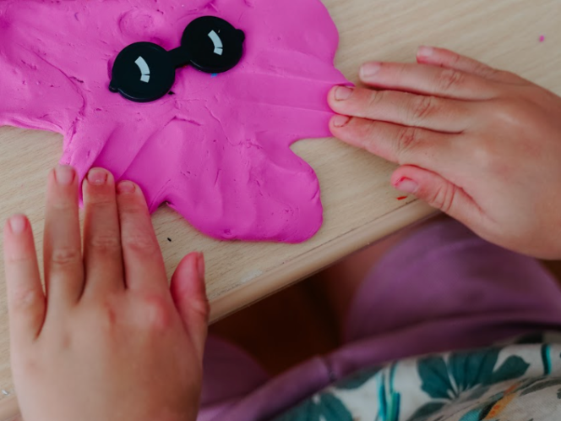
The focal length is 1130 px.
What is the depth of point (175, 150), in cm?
36.4
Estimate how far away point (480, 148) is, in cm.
37.5
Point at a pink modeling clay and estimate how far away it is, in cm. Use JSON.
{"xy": [198, 112], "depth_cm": 36.8}
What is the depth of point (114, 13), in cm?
37.5
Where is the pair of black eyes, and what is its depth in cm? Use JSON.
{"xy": [162, 65], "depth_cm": 36.7}
